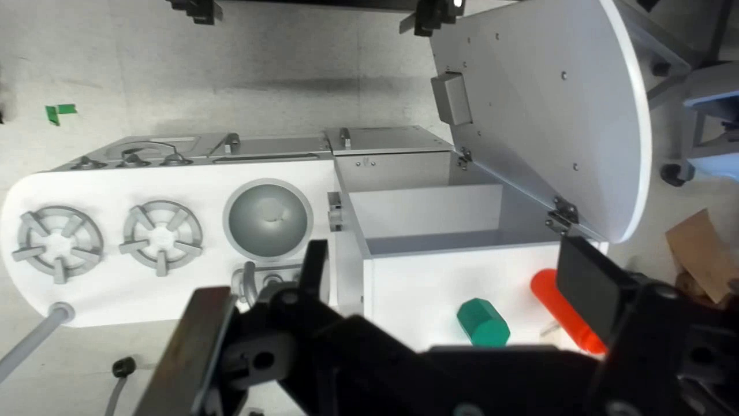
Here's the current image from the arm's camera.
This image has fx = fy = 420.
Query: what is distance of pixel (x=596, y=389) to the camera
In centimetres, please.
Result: 7.7cm
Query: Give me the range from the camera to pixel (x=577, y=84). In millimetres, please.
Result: 413mm
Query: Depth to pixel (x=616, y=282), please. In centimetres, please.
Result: 12.8cm
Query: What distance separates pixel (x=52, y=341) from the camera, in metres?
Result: 1.304m
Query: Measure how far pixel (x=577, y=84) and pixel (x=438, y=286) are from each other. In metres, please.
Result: 0.242m
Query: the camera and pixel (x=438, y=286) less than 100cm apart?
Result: Yes
